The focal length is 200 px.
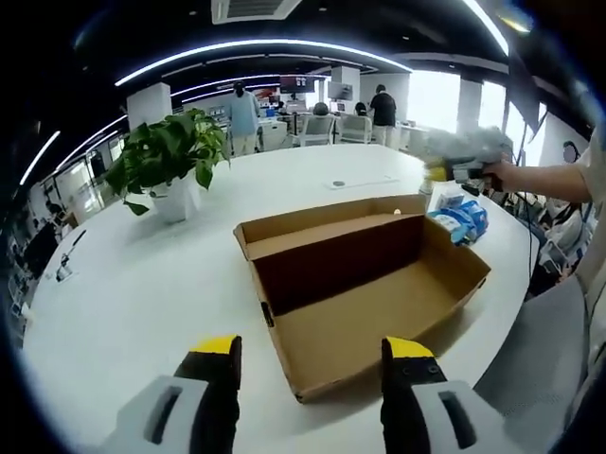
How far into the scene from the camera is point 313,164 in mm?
772

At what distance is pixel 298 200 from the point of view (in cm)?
51.9

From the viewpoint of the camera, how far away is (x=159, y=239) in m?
0.40

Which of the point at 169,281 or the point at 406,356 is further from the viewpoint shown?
the point at 169,281

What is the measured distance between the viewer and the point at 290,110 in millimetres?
2665

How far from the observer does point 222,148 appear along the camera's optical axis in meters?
0.46

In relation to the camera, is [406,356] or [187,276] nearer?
[406,356]

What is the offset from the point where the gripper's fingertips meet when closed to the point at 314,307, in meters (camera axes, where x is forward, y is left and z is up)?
(0.145, -0.006, -0.035)

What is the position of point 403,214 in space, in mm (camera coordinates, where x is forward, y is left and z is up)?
(348, -173, 61)

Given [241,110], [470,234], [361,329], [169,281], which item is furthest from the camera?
[241,110]

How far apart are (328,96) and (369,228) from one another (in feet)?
11.76

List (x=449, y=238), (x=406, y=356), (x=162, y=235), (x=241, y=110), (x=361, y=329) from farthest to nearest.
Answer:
1. (x=241, y=110)
2. (x=162, y=235)
3. (x=449, y=238)
4. (x=361, y=329)
5. (x=406, y=356)

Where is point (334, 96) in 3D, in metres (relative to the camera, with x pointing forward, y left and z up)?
(2.778, -0.392, 2.664)

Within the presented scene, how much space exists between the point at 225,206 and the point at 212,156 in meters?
0.14

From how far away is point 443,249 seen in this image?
0.909ft

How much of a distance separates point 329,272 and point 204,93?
6.81 metres

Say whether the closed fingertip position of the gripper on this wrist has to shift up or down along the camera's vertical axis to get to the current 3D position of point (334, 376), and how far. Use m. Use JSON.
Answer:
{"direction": "down", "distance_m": 0.099}

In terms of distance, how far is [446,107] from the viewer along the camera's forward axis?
9.475 feet

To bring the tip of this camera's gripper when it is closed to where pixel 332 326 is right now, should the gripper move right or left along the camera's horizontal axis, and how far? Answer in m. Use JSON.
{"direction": "right", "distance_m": 0.029}

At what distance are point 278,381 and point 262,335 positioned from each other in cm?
6.7

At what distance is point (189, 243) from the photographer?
1.266 feet

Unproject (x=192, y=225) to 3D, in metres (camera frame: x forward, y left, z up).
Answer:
(0.440, 0.304, 0.053)

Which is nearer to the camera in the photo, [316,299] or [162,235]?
[316,299]

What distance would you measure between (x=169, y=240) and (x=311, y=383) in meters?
0.43

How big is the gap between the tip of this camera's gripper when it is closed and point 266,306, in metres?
0.07

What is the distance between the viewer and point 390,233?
292 millimetres

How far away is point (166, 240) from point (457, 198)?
0.79 m
